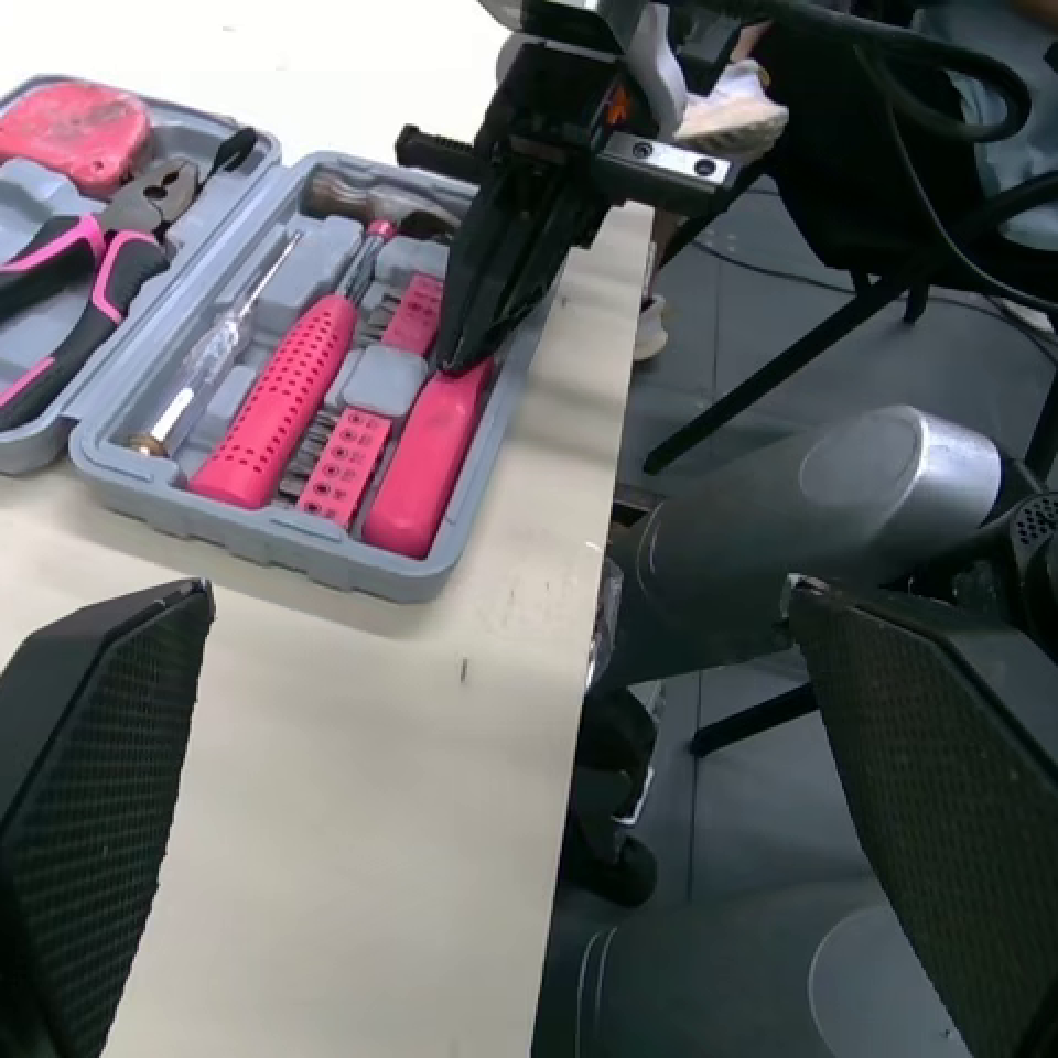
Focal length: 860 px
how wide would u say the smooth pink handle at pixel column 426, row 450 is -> ~2.1 cm
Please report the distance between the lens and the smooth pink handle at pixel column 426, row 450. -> ~26.1 cm
